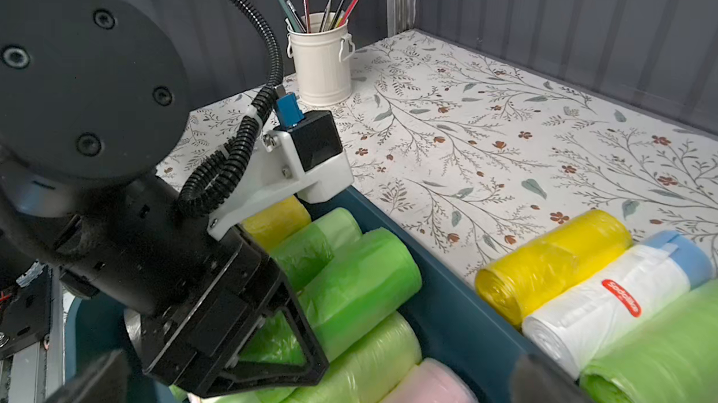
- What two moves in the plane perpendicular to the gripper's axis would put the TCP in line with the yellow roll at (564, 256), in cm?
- right: 19.2 cm, down: 11.8 cm
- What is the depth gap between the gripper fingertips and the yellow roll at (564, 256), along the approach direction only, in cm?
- 18.3 cm
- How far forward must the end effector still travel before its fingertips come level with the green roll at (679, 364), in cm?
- 9.6 cm
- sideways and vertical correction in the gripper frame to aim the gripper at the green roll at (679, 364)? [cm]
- right: 21.5 cm, down: 12.2 cm
